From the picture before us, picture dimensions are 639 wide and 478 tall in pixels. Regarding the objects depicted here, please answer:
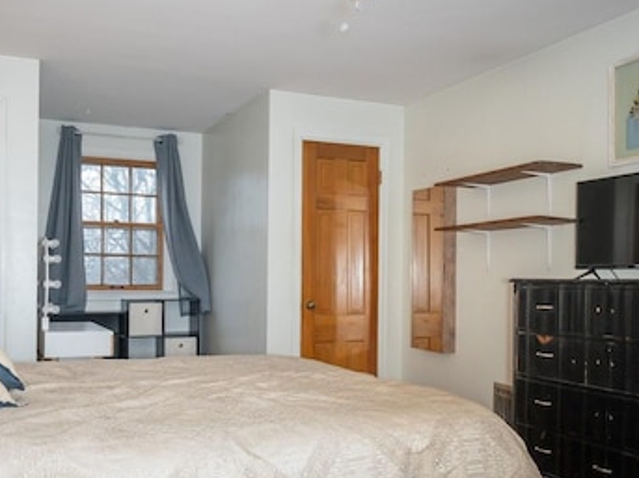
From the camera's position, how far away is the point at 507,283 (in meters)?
4.29

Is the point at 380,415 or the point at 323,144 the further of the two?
the point at 323,144

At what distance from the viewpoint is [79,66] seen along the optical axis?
447 centimetres

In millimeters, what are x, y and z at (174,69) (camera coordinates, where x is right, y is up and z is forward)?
(-963, 1113, 4531)

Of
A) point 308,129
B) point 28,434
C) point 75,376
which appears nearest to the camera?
point 28,434

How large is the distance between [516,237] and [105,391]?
2.86m

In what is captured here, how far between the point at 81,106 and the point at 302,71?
2053mm

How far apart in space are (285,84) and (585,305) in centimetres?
268

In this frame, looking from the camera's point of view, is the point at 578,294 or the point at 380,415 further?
the point at 578,294

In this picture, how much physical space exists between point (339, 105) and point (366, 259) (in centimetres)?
120

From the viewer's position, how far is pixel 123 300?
238 inches

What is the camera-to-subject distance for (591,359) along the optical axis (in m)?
3.06

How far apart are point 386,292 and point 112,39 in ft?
8.86

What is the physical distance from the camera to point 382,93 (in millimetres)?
5107

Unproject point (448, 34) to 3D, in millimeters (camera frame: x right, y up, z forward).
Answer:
(715, 1137, 3891)

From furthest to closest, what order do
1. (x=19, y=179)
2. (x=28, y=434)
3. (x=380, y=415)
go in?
(x=19, y=179) > (x=380, y=415) > (x=28, y=434)

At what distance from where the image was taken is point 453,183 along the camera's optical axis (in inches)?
177

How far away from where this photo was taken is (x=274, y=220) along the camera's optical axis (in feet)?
16.3

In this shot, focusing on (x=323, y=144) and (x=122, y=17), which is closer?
(x=122, y=17)

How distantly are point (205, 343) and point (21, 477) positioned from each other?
482 centimetres

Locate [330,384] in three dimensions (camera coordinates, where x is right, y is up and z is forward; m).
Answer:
(0.04, -0.53, 2.42)

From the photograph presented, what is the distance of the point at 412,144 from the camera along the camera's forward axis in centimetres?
535

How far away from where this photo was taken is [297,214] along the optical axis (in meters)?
5.03
